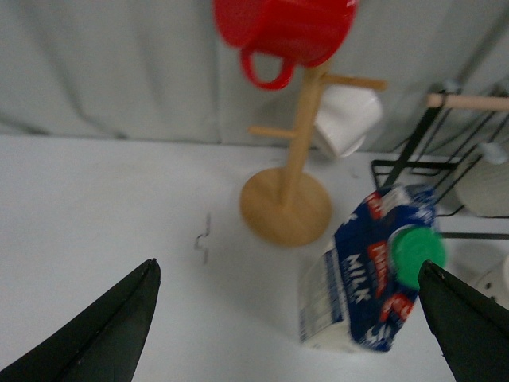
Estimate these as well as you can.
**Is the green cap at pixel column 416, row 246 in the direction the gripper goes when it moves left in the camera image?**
no

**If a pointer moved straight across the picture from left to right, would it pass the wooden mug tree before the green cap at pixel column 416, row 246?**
yes

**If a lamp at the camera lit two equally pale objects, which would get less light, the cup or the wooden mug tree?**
the wooden mug tree

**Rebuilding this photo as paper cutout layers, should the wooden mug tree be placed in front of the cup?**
no

